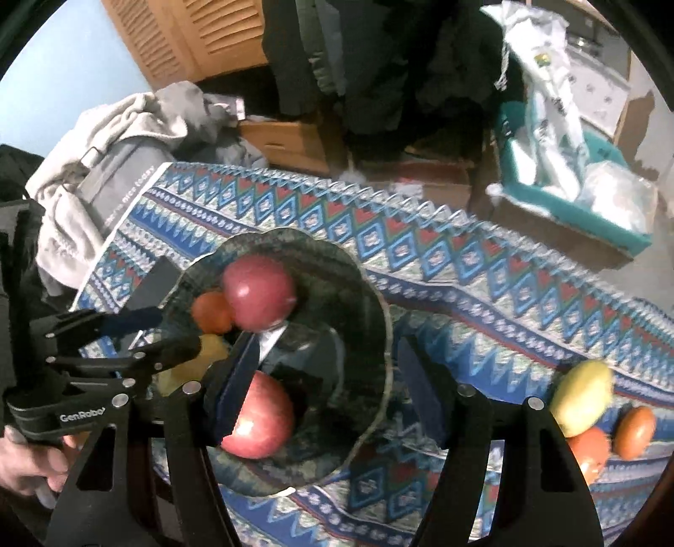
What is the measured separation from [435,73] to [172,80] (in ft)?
2.93

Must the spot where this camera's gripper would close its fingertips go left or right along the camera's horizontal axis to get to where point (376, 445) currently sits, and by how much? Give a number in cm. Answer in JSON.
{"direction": "right", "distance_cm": 3.7}

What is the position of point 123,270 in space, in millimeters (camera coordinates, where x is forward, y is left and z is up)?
(346, 346, 2)

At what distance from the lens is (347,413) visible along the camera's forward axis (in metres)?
0.19

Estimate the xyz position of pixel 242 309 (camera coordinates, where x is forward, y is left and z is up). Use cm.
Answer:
(21.1, 7.1, -3.1)

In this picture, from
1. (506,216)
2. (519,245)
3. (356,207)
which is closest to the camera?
(519,245)

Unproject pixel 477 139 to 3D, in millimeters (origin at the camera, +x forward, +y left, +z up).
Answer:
(508, -380, 333)

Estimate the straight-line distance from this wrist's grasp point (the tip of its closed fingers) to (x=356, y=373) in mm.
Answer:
98

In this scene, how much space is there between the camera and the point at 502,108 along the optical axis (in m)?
0.33

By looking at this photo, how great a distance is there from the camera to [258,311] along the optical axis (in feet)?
0.70

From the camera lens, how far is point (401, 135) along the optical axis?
0.68m

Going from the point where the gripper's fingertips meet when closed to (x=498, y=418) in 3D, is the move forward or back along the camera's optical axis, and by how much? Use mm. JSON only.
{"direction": "back", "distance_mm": 67}

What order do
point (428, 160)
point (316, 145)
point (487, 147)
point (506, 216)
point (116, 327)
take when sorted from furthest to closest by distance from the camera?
point (316, 145), point (428, 160), point (487, 147), point (506, 216), point (116, 327)

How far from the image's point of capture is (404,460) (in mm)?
152

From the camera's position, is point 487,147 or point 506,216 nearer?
point 506,216

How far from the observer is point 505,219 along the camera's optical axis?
348mm

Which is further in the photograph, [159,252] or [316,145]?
[316,145]

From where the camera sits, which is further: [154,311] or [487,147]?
[487,147]

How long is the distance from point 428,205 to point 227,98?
83.3 cm

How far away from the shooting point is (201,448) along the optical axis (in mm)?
52

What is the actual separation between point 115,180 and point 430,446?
2.111 feet

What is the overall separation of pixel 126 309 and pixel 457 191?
2.288ft

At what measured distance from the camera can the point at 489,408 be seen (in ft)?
0.20

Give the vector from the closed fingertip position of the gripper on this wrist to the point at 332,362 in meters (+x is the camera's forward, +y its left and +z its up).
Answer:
(0.094, -0.004, -0.045)

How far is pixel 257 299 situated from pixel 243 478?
0.582 ft

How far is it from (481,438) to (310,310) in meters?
0.21

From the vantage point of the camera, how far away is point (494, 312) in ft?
0.63
